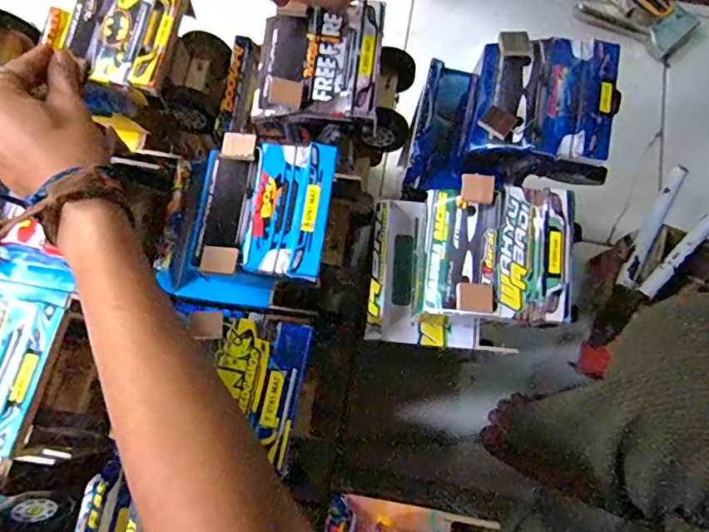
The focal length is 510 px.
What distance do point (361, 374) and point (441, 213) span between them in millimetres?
334

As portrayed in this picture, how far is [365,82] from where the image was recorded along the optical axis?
1.279ft

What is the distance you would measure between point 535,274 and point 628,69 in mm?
588

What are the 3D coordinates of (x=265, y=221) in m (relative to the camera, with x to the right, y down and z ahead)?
(-0.064, -0.032, 0.370)

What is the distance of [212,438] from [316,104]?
258mm

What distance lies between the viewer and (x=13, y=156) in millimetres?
311

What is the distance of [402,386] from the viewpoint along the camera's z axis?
0.667m

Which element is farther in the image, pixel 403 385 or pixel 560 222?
pixel 403 385

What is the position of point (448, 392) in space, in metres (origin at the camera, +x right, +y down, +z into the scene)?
(0.124, 0.167, 0.672)

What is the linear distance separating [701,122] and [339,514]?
2.507ft

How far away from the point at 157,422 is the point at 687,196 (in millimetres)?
790

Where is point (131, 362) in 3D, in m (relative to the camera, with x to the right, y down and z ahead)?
(-0.113, 0.049, 0.259)

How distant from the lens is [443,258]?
1.253 ft

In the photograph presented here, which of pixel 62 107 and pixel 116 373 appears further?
pixel 62 107

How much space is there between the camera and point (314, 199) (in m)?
0.368

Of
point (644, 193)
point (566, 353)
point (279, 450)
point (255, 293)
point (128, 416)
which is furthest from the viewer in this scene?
point (644, 193)

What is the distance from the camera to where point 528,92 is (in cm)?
40.3

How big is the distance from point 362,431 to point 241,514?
440mm

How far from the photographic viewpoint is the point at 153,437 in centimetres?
24.1

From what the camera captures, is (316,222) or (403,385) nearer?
(316,222)

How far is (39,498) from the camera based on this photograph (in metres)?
0.379

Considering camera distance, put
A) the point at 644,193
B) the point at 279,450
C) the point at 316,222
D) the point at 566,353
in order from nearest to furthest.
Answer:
the point at 279,450, the point at 316,222, the point at 566,353, the point at 644,193

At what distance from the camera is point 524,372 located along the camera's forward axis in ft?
2.199
